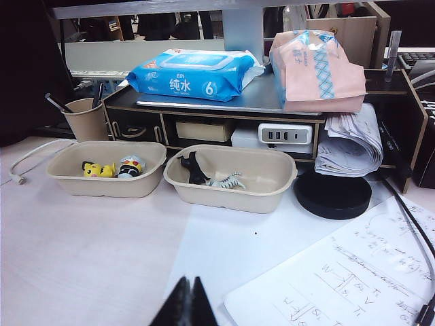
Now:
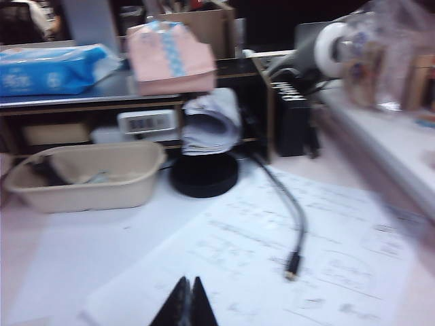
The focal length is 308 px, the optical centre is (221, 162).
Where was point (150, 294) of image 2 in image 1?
[278, 306]
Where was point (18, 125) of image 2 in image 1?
[173, 120]
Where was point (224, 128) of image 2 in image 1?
[363, 152]
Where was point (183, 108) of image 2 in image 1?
[325, 128]
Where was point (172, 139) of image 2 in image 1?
[304, 152]
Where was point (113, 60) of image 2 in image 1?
[258, 68]
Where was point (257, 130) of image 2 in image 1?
[400, 158]
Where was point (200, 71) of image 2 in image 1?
[349, 94]
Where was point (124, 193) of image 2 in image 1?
[257, 201]
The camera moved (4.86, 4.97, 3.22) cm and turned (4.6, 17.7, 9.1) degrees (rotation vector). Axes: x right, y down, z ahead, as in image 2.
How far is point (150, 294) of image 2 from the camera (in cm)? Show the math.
Match in image 1: (278, 306)
Lens distortion: small
With the camera's turn undone = (278, 306) rotated by (-4.6, -17.7, -9.1) degrees = (207, 330)
Parallax in x = 207 − 150 = 57 px
Pixels from centre = 207 − 221 = -14 px
Depth = (focal length × move right − pixels from centre × move ahead) / parallax = (308 × 4.86 − (-14) × 3.22) / 57 = (1496.88 − (-45.08)) / 57 = 1541.96 / 57 = 27.1 cm
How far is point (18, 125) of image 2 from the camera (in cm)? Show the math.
Match in image 1: (173, 120)
Lens distortion: small
With the camera's turn undone = (173, 120) rotated by (-4.6, -17.7, -9.1) degrees = (63, 159)
Parallax in x = 63 − 18 = 45 px
Pixels from centre = 63 − 221 = -158 px
Depth = (focal length × move right − pixels from centre × move ahead) / parallax = (308 × 4.86 − (-158) × 3.22) / 45 = (1496.88 − (-508.76)) / 45 = 2005.64 / 45 = 44.6 cm
